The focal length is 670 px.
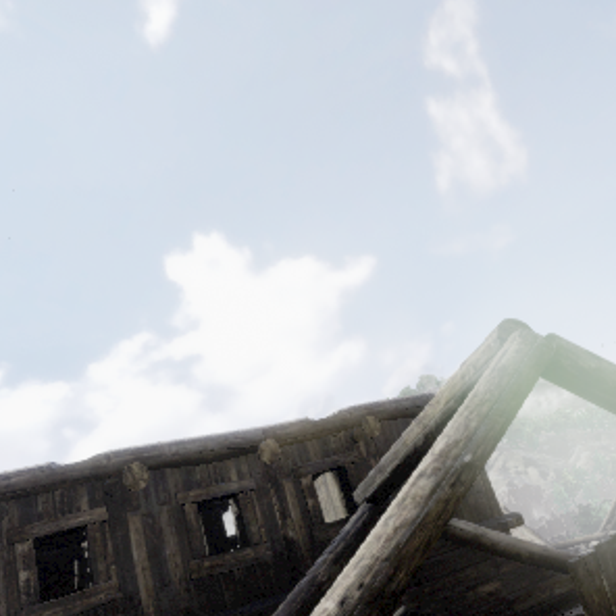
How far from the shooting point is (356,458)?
12.8 meters

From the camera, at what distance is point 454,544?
9769mm

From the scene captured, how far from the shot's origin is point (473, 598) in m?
9.37

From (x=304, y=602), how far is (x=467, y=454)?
470cm

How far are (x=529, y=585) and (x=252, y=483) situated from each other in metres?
5.02

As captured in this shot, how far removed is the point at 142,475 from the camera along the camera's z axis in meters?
11.4

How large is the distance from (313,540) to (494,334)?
701cm

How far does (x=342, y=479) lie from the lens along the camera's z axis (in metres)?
12.8

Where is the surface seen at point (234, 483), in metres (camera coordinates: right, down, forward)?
(-1.16, 3.10, 11.82)

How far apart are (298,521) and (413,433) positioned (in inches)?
185

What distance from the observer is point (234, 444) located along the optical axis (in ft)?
40.0

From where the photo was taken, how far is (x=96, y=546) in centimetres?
1070

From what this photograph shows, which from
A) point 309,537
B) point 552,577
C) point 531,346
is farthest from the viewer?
point 309,537

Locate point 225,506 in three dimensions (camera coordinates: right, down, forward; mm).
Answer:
(-2104, 5638, 19072)

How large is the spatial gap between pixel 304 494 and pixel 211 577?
6.92ft

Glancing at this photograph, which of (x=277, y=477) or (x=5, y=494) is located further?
(x=277, y=477)

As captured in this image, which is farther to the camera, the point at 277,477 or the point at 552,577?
the point at 277,477

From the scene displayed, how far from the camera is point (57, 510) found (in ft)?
35.6

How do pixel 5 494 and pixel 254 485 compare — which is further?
pixel 254 485

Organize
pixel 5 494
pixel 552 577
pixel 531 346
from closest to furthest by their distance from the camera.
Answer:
1. pixel 531 346
2. pixel 552 577
3. pixel 5 494

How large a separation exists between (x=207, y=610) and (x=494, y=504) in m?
6.09

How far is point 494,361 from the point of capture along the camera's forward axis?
574 centimetres

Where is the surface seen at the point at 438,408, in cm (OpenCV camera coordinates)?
(151, 117, 735)
